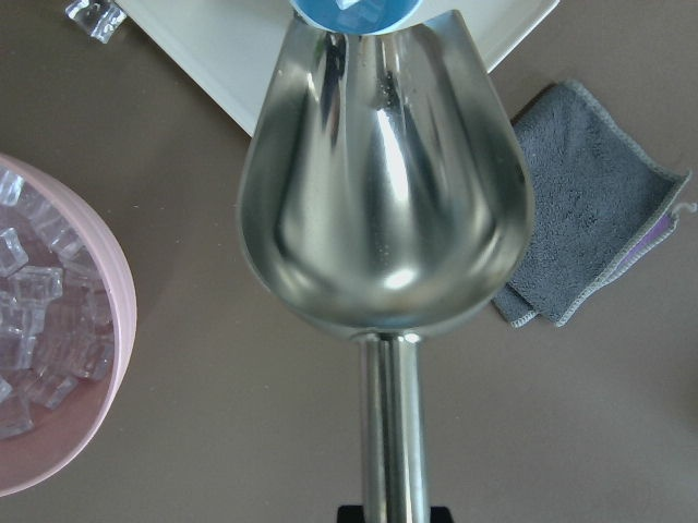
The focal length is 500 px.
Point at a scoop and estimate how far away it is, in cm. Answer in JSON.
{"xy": [386, 206], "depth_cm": 12.6}
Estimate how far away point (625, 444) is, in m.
0.378
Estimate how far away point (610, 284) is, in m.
0.356
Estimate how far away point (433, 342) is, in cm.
36.2
